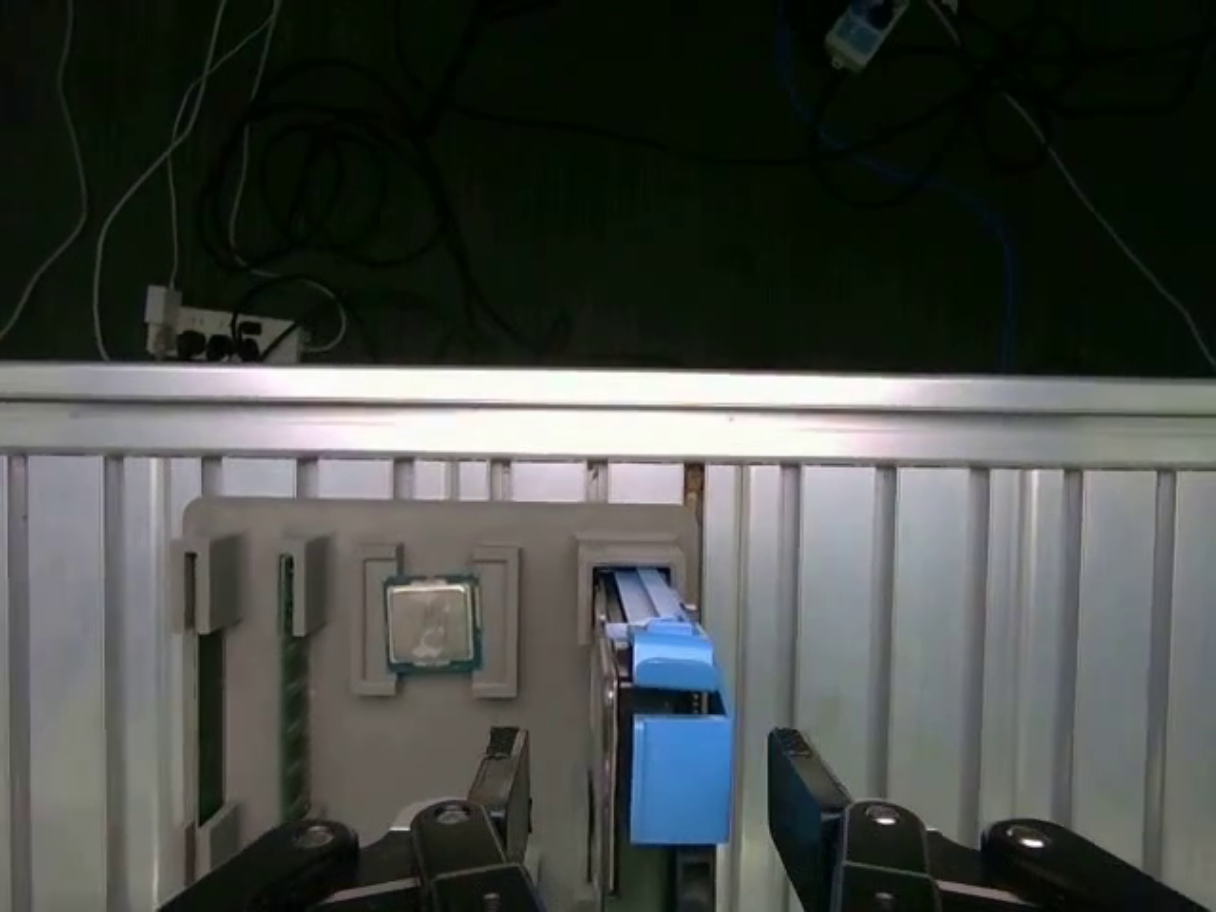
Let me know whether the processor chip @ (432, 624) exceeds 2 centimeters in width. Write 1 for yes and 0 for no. 1
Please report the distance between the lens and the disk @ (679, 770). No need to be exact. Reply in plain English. Its depth is about 15 centimeters.
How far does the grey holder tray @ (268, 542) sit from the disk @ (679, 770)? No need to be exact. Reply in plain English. ~21 centimeters
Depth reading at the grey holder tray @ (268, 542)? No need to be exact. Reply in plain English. The grey holder tray @ (268, 542) sits about 30 centimeters away.
